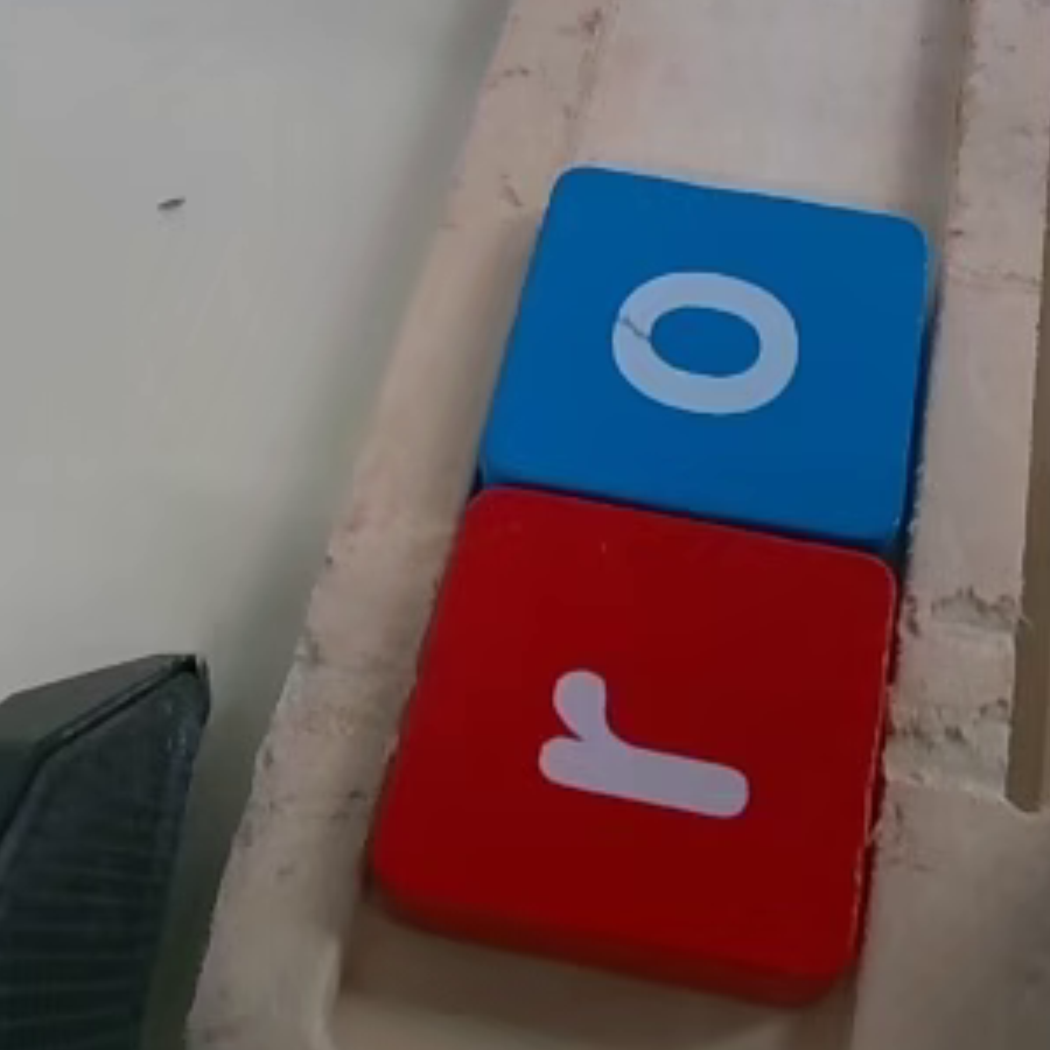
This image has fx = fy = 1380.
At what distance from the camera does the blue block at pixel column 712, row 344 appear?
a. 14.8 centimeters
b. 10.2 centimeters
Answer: b
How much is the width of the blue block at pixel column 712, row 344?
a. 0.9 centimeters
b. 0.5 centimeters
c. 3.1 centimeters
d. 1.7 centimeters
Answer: c
